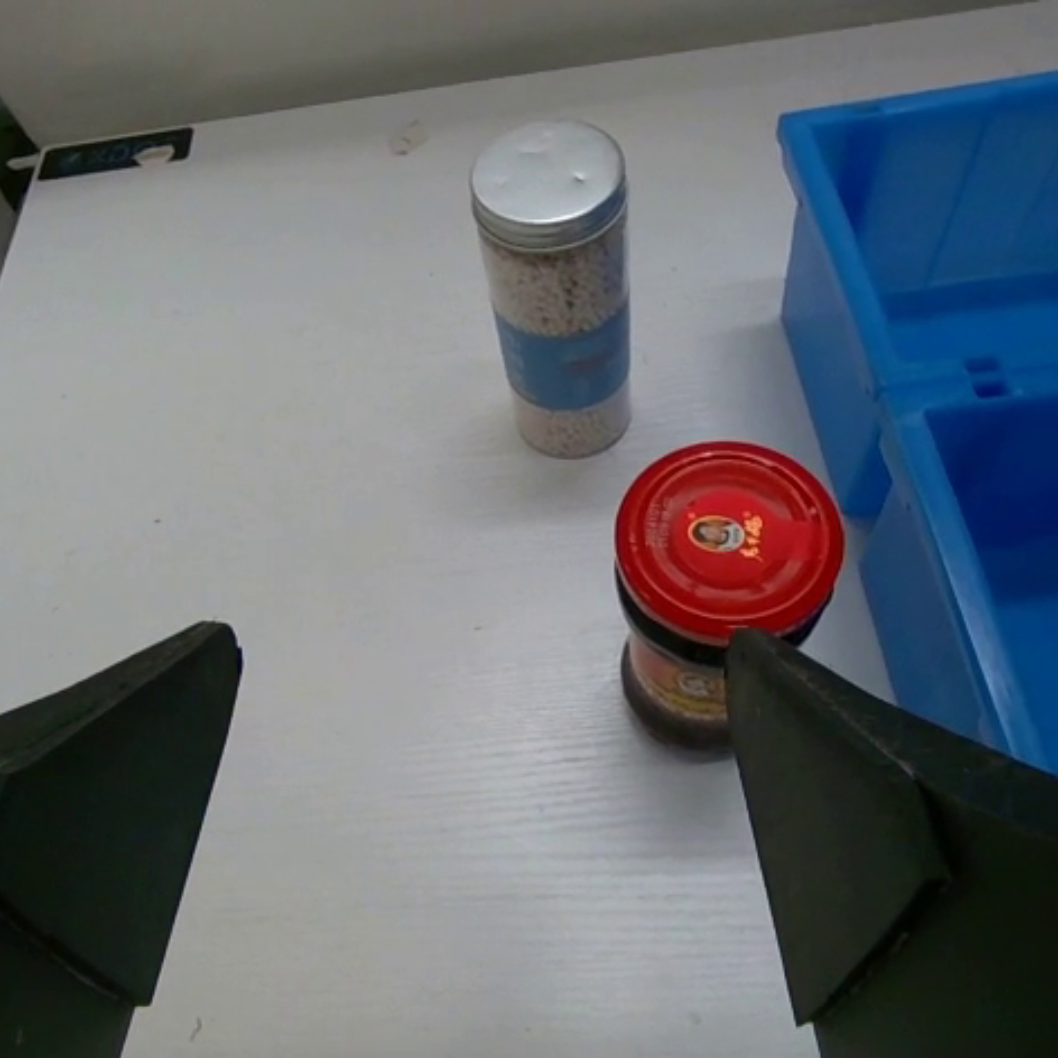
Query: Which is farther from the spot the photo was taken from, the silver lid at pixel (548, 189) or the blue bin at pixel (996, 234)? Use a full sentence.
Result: Depth comparison of the silver lid at pixel (548, 189) and the blue bin at pixel (996, 234): the farther is the blue bin.
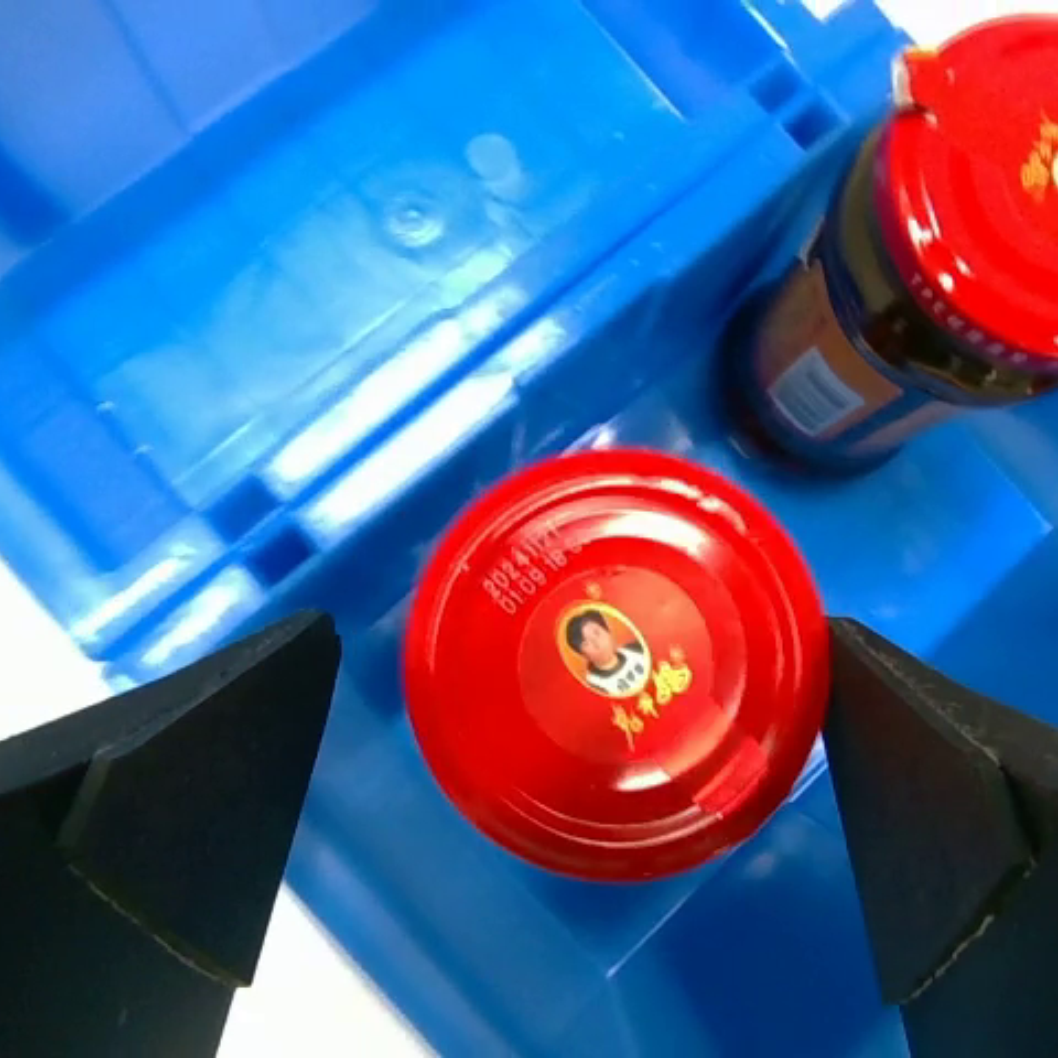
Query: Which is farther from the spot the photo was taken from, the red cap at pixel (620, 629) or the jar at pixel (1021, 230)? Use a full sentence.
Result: Depth comparison of the red cap at pixel (620, 629) and the jar at pixel (1021, 230): the farther is the jar.
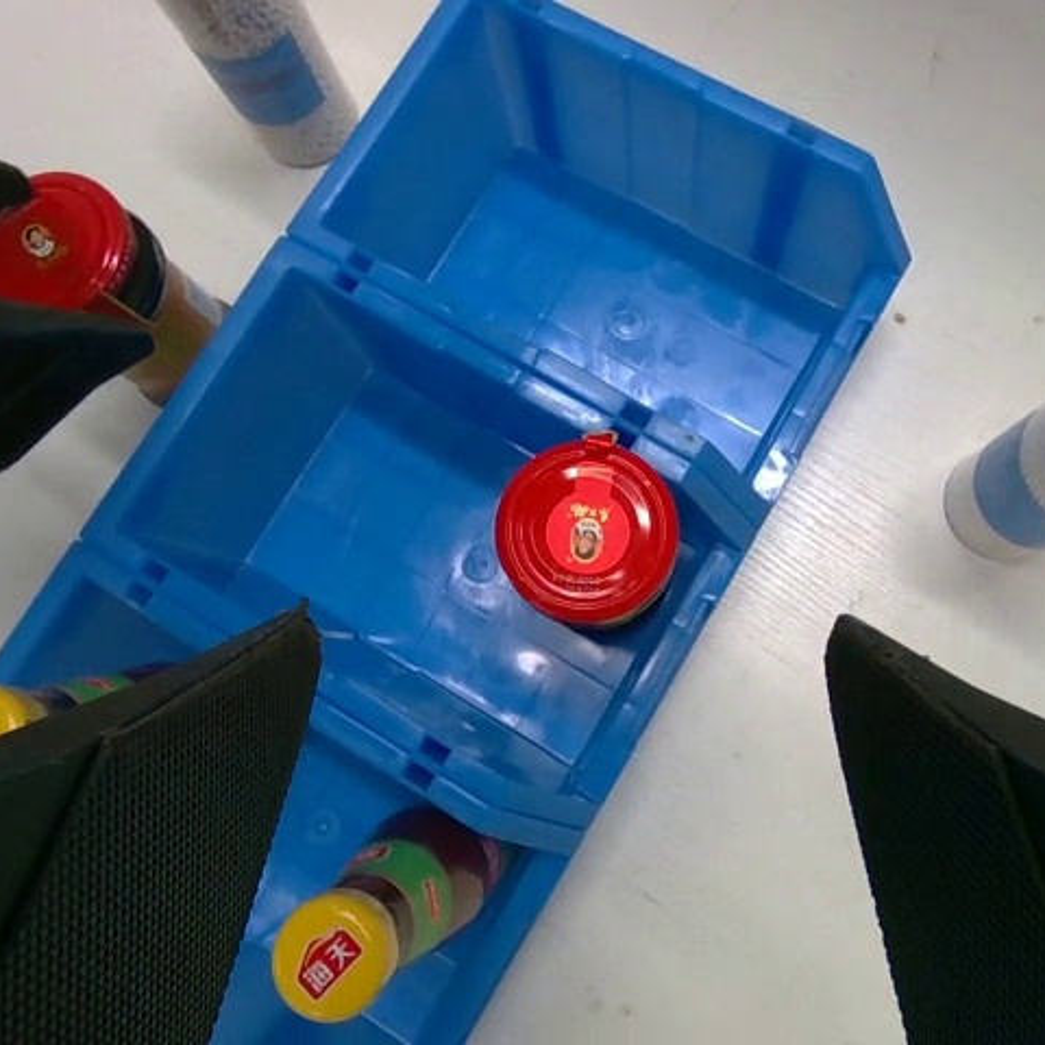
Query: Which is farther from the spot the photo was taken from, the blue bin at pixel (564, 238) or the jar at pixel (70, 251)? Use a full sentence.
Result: Depth comparison of the blue bin at pixel (564, 238) and the jar at pixel (70, 251): the farther is the blue bin.
